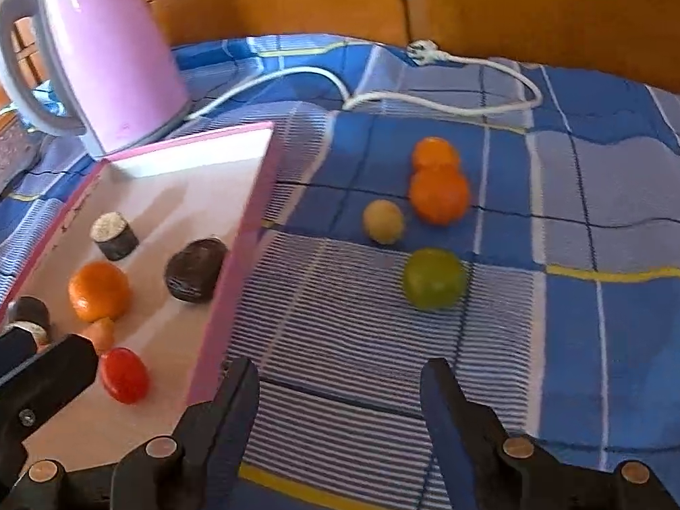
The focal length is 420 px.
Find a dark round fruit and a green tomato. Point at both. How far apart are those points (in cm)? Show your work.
Dark round fruit: pixel (191, 274), depth ≈ 22.6 cm
Green tomato: pixel (435, 276), depth ≈ 20.4 cm
Offset across the image ≈ 13.2 cm
Depth offset = 22.6 - 20.4 = 2.2 cm
Distance = √(offset across the image² + depth offset²) = √(13.2² + 2.2²) = 13.4 cm
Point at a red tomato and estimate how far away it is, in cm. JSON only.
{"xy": [124, 374], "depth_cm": 18.6}
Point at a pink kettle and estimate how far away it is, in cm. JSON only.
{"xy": [117, 82], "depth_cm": 35.9}
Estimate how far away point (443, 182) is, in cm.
24.9
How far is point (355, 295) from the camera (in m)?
0.233
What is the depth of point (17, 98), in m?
0.293
